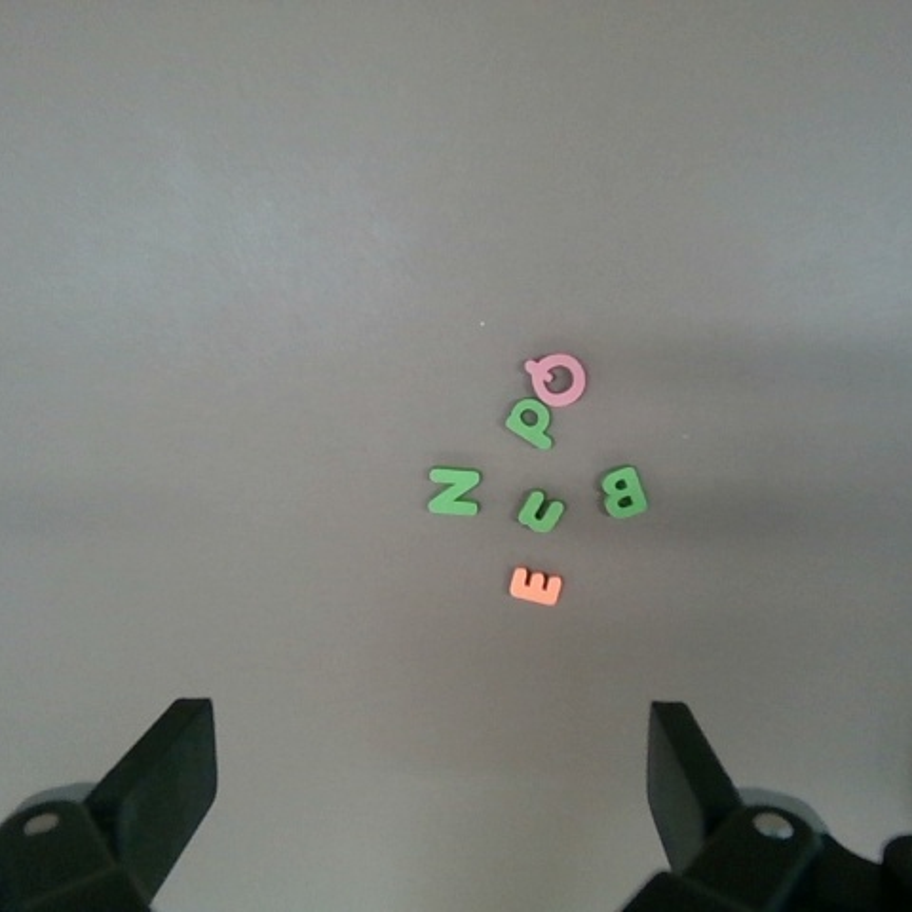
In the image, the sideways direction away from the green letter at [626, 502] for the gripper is left.
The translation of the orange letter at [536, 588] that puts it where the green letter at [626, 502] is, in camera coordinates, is 2 inches right, 2 inches up and 0 inches back.
